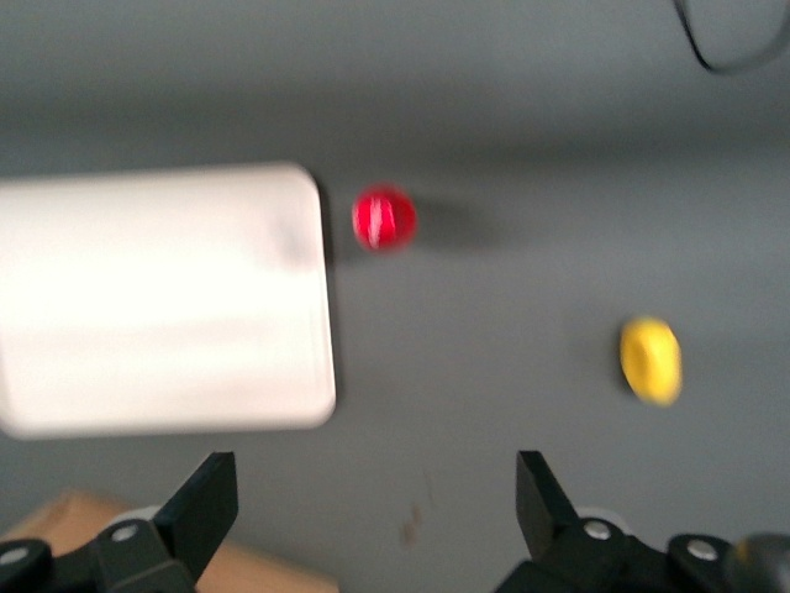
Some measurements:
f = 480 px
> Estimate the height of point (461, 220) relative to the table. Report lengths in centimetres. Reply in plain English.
Measured up from the table, point (461, 220) is at 0.0 cm.
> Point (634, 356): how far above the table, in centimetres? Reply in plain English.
Measured up from the table, point (634, 356) is at 2.4 cm.
